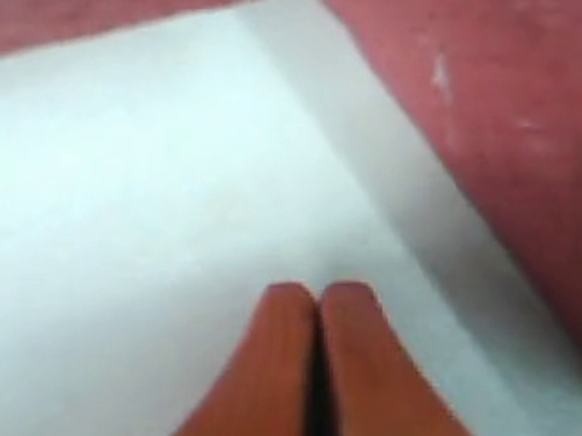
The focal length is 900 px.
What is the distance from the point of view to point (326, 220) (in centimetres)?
13.9

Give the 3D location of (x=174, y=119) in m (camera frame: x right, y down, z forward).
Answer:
(-0.018, -0.015, 0.138)

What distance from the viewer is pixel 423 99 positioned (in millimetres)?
137

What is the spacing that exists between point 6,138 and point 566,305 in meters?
0.087

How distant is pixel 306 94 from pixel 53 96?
0.039 meters

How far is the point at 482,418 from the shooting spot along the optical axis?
13.8 cm

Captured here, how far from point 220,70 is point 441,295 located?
0.161 feet

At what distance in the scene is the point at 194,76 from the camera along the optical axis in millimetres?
139

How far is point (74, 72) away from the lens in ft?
0.445

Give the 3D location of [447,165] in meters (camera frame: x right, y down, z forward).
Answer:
(0.025, -0.008, 0.144)

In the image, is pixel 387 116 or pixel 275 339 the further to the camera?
pixel 387 116

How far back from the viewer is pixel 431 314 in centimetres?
14.0

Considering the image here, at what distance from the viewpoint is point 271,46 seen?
0.142 m

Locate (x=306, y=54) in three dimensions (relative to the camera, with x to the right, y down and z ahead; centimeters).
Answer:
(0.2, -2.6, 14.3)

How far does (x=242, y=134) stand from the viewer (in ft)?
0.456

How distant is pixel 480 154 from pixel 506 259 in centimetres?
2.0

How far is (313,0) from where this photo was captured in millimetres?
143

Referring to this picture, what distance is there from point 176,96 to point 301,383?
0.061m

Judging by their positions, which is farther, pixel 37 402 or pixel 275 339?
pixel 37 402
